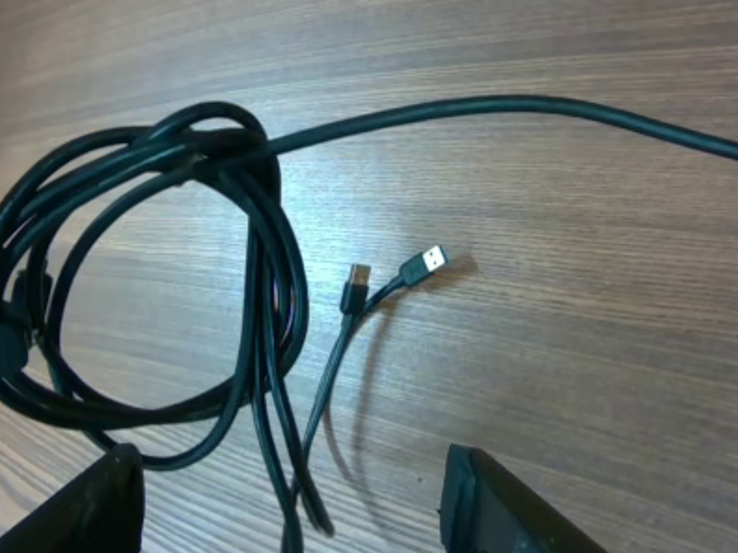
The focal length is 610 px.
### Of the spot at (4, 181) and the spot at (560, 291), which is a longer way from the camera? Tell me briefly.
The spot at (4, 181) is deeper.

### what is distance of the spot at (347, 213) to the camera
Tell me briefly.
About 16.5 inches.

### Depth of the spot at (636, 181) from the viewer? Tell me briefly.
Estimated at 13.4 inches.

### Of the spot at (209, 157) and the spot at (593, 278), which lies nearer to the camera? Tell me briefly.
The spot at (209, 157), it seems.

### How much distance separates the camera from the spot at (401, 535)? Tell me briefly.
I'd estimate 14.5 inches.

